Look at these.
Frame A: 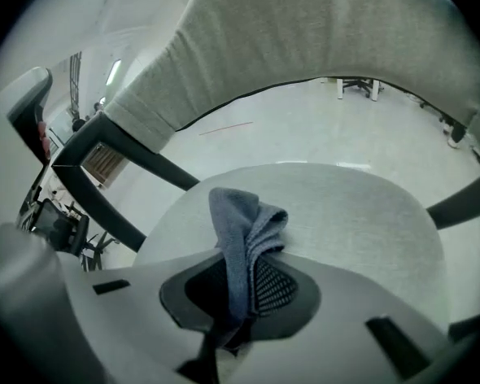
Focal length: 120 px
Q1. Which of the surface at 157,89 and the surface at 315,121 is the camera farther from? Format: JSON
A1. {"estimate": "surface at 315,121"}

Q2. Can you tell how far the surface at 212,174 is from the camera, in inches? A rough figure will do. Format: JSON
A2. {"estimate_in": 40}

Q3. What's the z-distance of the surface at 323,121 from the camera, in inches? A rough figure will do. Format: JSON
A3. {"estimate_in": 36}

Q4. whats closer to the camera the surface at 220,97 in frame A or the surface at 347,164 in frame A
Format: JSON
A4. {"estimate": "surface at 220,97 in frame A"}

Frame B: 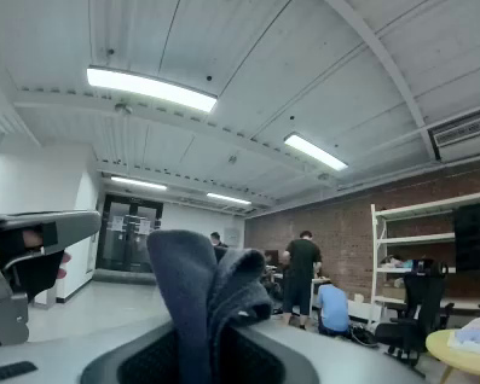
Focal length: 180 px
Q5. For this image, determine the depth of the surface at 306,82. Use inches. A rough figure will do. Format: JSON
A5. {"estimate_in": 76}

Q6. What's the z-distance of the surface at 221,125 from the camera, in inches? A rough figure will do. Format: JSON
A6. {"estimate_in": 105}

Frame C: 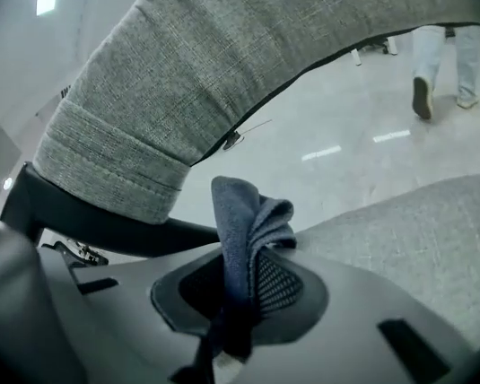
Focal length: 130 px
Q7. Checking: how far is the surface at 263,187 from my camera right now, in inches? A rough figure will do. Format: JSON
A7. {"estimate_in": 32}

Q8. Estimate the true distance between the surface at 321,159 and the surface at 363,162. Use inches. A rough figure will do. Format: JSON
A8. {"estimate_in": 8}

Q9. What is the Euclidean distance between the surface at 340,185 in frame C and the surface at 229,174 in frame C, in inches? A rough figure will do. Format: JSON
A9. {"estimate_in": 33}

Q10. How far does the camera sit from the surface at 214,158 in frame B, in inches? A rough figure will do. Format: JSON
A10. {"estimate_in": 143}

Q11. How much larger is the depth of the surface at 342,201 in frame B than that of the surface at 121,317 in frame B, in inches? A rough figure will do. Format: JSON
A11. {"estimate_in": 82}

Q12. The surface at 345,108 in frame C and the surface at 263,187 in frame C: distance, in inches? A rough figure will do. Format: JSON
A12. {"estimate_in": 32}

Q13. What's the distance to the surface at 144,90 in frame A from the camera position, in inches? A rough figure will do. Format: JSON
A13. {"estimate_in": 5}

